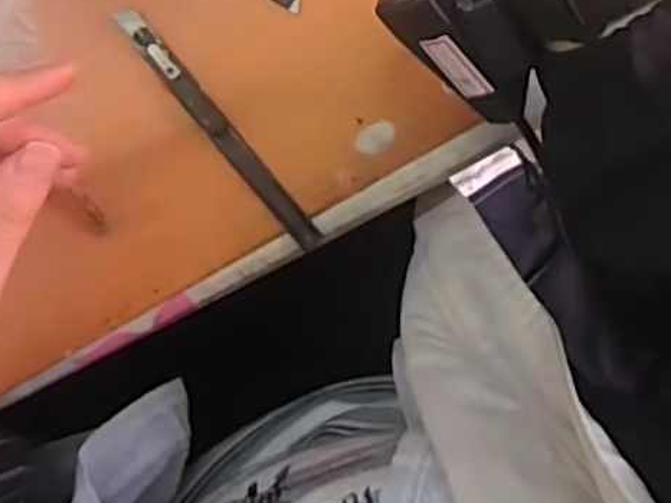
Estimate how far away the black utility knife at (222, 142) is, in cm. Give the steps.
Edges: (122, 13), (315, 247)
True size across the line of sight ~ 14.0 cm
Size in the image = sqrt((315 - 122)**2 + (247 - 13)**2) = 303 px
Focal length ~ 820 px
Depth = focal length * true size / size in the image = 820 * 14.0 / 303 = 37.9 cm
